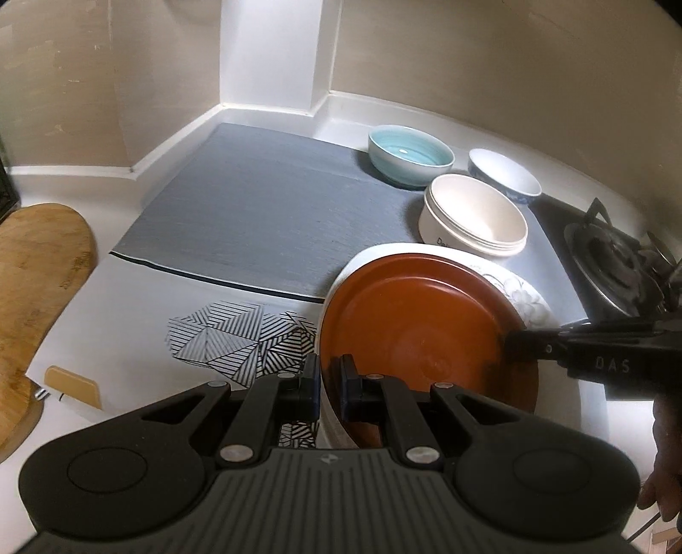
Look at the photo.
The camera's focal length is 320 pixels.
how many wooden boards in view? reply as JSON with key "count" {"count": 1}
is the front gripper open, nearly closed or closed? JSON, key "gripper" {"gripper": "nearly closed"}
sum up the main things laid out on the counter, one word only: dishes
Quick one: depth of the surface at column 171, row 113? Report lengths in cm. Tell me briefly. 32.0 centimetres from the camera.
